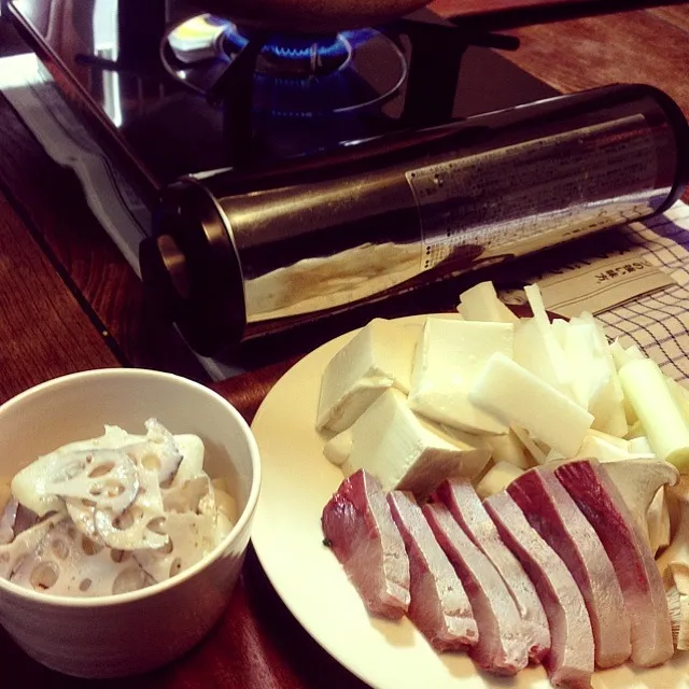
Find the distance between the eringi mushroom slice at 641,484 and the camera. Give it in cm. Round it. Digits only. 46
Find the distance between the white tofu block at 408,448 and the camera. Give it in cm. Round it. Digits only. 47
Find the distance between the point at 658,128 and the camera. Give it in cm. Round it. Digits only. 63
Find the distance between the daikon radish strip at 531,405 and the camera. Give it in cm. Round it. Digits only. 49
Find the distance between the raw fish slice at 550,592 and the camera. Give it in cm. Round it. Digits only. 43
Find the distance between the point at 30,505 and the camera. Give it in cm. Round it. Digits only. 39
